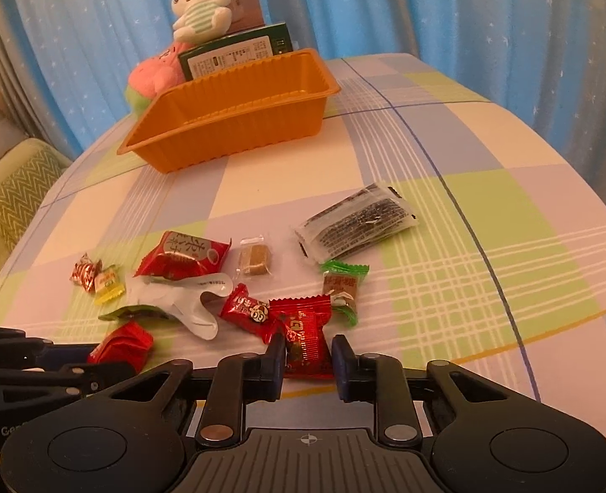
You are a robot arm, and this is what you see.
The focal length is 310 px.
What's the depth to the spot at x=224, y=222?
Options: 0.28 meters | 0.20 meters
0.28 meters
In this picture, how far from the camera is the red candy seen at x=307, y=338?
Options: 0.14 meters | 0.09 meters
0.14 meters
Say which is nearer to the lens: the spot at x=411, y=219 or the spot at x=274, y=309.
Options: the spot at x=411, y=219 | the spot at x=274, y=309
the spot at x=274, y=309
